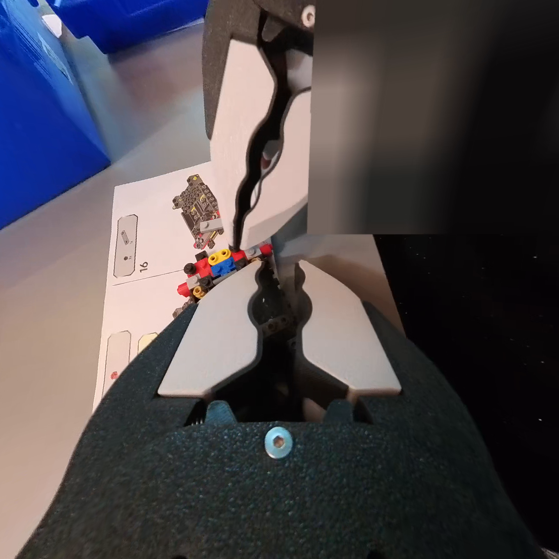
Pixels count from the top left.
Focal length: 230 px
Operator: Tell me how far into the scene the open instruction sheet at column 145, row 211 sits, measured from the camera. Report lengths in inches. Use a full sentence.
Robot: In camera coordinates, the open instruction sheet at column 145, row 211 has a depth of 7.7 inches.
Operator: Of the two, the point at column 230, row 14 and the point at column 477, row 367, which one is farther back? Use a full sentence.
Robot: In this photo, of the point at column 230, row 14 and the point at column 477, row 367, the more distant one is the point at column 477, row 367.
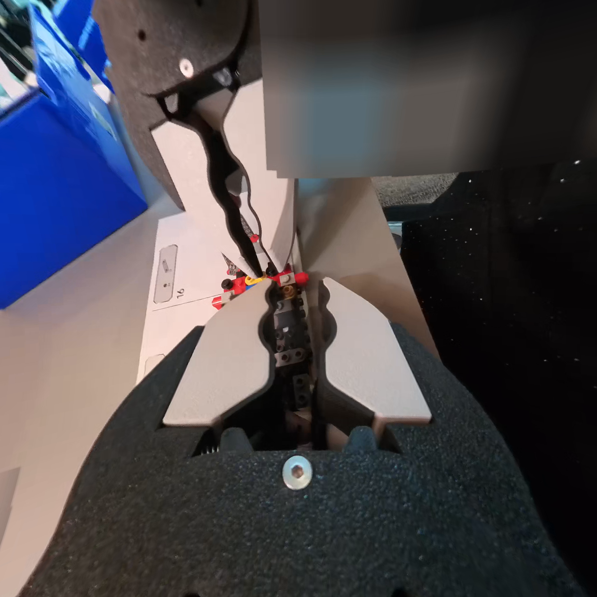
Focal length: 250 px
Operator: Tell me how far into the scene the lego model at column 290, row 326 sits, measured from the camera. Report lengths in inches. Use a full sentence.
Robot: In camera coordinates, the lego model at column 290, row 326 has a depth of 5.9 inches.
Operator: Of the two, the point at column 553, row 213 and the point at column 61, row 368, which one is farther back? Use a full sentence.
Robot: In this photo, of the point at column 553, row 213 and the point at column 61, row 368, the more distant one is the point at column 61, row 368.
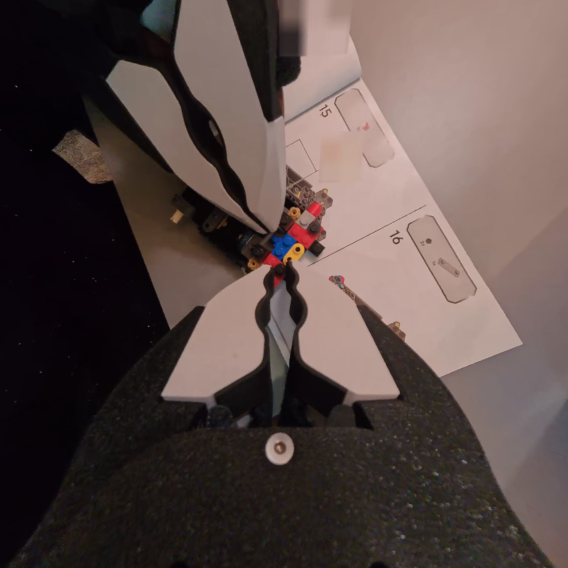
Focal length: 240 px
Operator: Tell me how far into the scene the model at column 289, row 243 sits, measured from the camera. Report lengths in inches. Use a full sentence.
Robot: In camera coordinates, the model at column 289, row 243 has a depth of 5.8 inches.
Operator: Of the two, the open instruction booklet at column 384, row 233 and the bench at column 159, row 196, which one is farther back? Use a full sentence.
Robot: In this photo, of the open instruction booklet at column 384, row 233 and the bench at column 159, row 196, the more distant one is the bench.
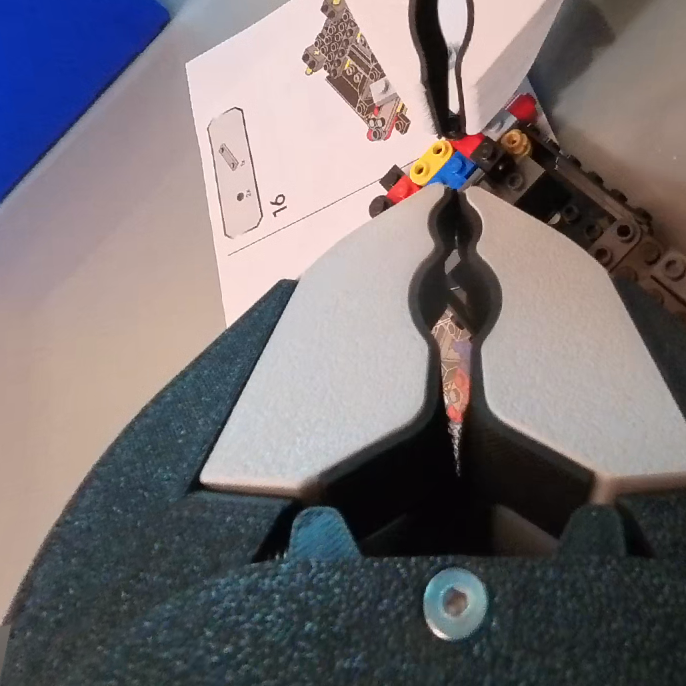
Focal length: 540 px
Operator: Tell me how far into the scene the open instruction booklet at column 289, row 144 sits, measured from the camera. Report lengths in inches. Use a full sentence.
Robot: In camera coordinates, the open instruction booklet at column 289, row 144 has a depth of 7.8 inches.
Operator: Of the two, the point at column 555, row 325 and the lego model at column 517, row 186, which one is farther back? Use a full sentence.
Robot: In this photo, of the point at column 555, row 325 and the lego model at column 517, row 186, the more distant one is the lego model at column 517, row 186.
